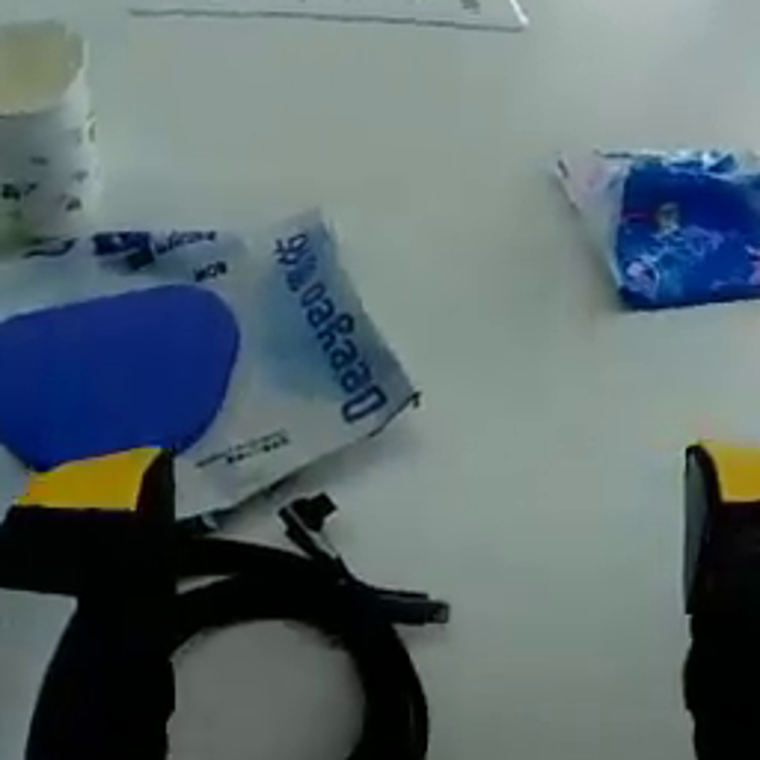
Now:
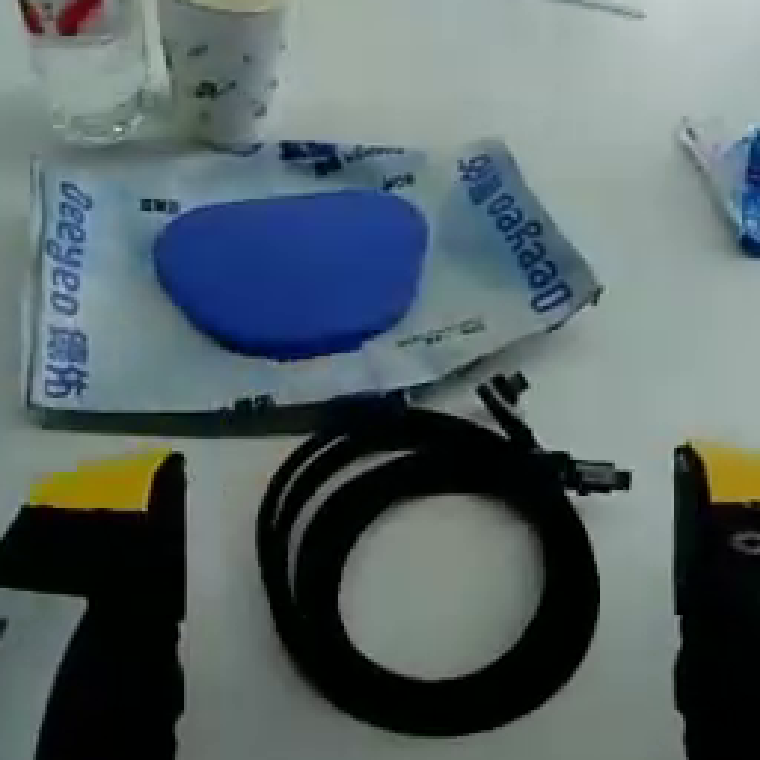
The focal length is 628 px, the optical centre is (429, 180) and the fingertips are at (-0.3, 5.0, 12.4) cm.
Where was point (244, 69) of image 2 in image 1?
[40, 169]
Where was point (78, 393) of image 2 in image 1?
out of view
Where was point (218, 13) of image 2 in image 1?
out of view
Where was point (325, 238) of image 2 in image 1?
[131, 345]
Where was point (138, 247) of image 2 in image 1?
out of view
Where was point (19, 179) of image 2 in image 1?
out of view
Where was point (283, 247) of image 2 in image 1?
[90, 359]
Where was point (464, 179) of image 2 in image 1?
[282, 263]
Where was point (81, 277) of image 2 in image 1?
out of view
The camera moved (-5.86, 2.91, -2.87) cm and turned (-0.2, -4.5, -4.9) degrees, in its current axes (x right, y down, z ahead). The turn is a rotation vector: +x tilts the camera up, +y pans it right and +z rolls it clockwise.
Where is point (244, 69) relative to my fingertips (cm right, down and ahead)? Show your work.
In image 1: (40, 169)
Lens distortion: too large to triangulate
Depth ≈ 25.7 cm
Right of the camera ≈ -7.9 cm
Down from the camera ≈ -4.7 cm
Offset = (right, down, depth) − fingertips = (-7.9, -4.7, 25.7) − (-0.3, 5.0, 12.4) = (-7.6, -9.7, 13.3) cm
Would closing now pinch that exact spot? no
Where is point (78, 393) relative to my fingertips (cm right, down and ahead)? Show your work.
In image 1: out of view, so can't triangulate
Depth ≈ 17.8 cm
Right of the camera ≈ -11.8 cm
Down from the camera ≈ 7.1 cm
Offset = (right, down, depth) − fingertips = (-11.8, 7.1, 17.8) − (-0.3, 5.0, 12.4) = (-11.5, 2.1, 5.4) cm
Would closing now pinch that exact spot? no
